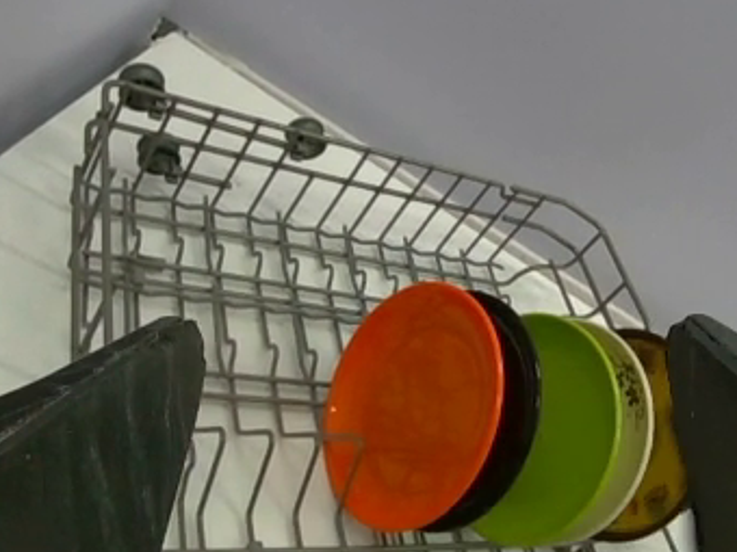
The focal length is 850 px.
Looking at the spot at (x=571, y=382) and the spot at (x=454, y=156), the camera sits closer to the spot at (x=571, y=382).
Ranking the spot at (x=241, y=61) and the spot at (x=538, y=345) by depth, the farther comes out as the spot at (x=241, y=61).
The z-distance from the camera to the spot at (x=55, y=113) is 70.0 cm.
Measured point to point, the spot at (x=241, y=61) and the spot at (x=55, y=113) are 18.0 cm apart.
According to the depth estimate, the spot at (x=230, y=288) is 60.3 cm from the camera.
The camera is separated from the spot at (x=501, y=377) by 45.9 cm.
